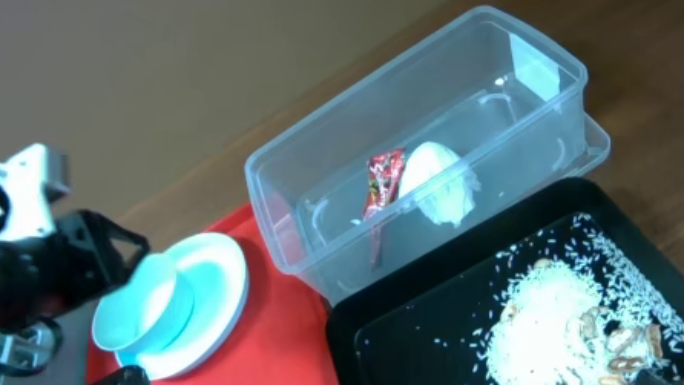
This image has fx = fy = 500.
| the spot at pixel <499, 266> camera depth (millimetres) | 441 |
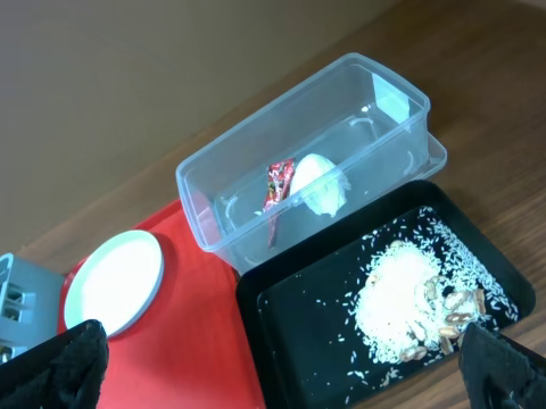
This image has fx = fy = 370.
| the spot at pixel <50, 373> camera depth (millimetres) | 74 |
